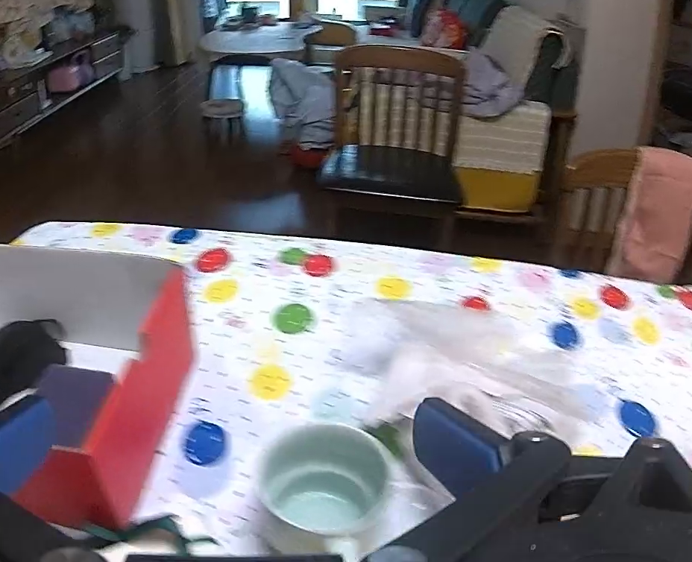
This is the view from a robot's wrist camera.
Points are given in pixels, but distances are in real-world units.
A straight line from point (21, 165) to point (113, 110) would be 0.98 metres long.
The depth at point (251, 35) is 3.36 metres.
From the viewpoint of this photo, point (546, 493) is 0.08 metres away.
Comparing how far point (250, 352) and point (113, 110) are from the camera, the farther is point (113, 110).
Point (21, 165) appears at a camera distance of 2.61 metres.
